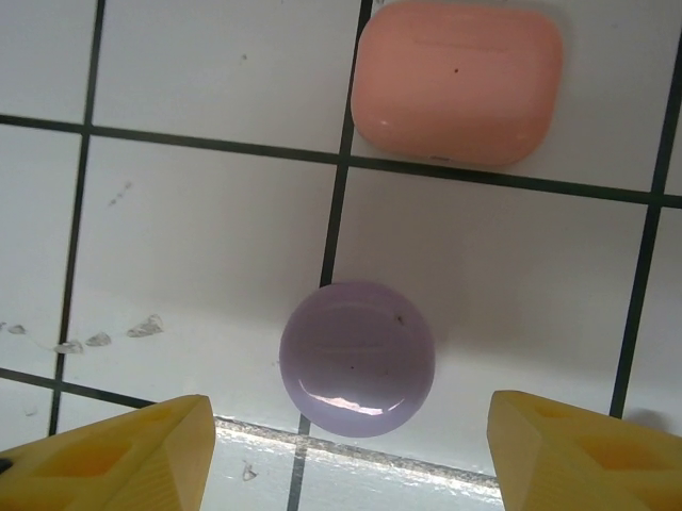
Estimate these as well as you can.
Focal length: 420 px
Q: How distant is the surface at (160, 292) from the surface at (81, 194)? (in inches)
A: 1.9
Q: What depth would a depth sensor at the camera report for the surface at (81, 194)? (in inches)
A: 6.3
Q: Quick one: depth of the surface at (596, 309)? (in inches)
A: 5.3
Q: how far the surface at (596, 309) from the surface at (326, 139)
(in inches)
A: 4.1
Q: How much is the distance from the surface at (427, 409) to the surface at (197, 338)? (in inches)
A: 3.4
